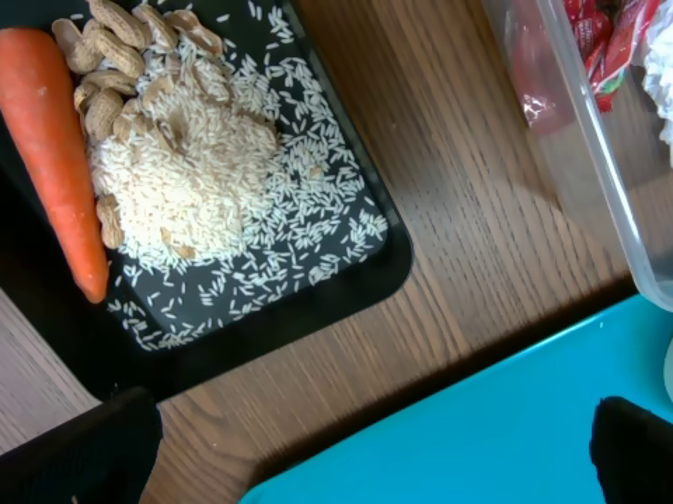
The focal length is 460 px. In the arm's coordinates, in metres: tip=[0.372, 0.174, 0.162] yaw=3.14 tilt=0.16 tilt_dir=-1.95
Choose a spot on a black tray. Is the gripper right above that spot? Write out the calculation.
Black tray: pixel (362, 259)
Where the gripper would land: (358, 224)
Gap right in the image ≈ 0.002 m
Gap up in the image ≈ -0.021 m
Image right, in the arm's axes = (cos(yaw), sin(yaw)) = (cos(3.14), sin(3.14)) = (-1.000, 0.002)
Image up, in the arm's axes = (-sin(yaw), cos(yaw)) = (-0.002, -1.000)
Move = gap right × image right + gap up × image up = 0.002 × (-1.000, 0.002) + (-0.021) × (-0.002, -1.000) = (-0.002, 0.021) m
Goal = tip + move = (0.372, 0.174) + (-0.002, 0.021) = (0.370, 0.195) m
Length of the move = √((-0.002)² + 0.021²) = 0.021 m
Lined up (within 0.02 m)? 0.021 ≥ 0.02, so no
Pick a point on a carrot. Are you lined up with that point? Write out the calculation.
Carrot: pixel (51, 154)
Where the gripper would land: (358, 224)
Gap right in the image ≈ -0.145 m
Gap up in the image ≈ 0.040 m
Image right, in the arm's axes = (cos(yaw), sin(yaw)) = (cos(3.14), sin(3.14)) = (-1.000, 0.002)
Image up, in the arm's axes = (-sin(yaw), cos(yaw)) = (-0.002, -1.000)
Move = gap right × image right + gap up × image up = -0.145 × (-1.000, 0.002) + 0.040 × (-0.002, -1.000) = (0.145, -0.040) m
Goal = tip + move = (0.372, 0.174) + (0.145, -0.040) = (0.517, 0.134) m
Length of the move = √(0.145² + (-0.040)²) = 0.150 m
Lined up (within 0.02 m)? 0.150 ≥ 0.02, so no
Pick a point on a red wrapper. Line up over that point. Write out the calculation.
Red wrapper: pixel (597, 42)
Where the gripper would land: (358, 224)
Gap right in the image ≈ 0.110 m
Gap up in the image ≈ 0.091 m
Image right, in the arm's axes = (cos(yaw), sin(yaw)) = (cos(3.14), sin(3.14)) = (-1.000, 0.002)
Image up, in the arm's axes = (-sin(yaw), cos(yaw)) = (-0.002, -1.000)
Move = gap right × image right + gap up × image up = 0.110 × (-1.000, 0.002) + 0.091 × (-0.002, -1.000) = (-0.110, -0.091) m
Goal = tip + move = (0.372, 0.174) + (-0.110, -0.091) = (0.262, 0.083) m
Length of the move = √((-0.110)² + (-0.091)²) = 0.143 m
Lined up already (within 0.02 m)? 0.143 ≥ 0.02, so no
